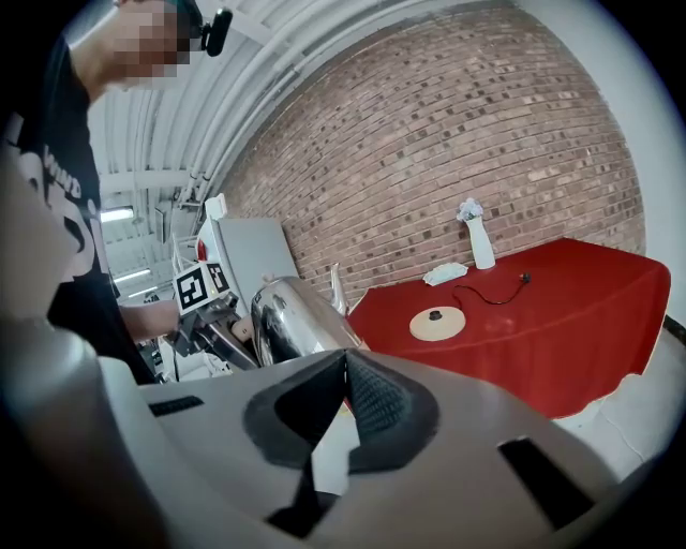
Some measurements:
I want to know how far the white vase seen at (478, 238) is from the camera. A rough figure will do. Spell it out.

Sixty-one centimetres

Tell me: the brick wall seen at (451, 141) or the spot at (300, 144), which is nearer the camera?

The brick wall seen at (451, 141)

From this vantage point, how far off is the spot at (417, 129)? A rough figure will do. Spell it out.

Sixty-seven centimetres

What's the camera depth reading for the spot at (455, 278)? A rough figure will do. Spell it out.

Sixty-seven centimetres

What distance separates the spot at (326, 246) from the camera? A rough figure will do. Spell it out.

One hundred sixteen centimetres

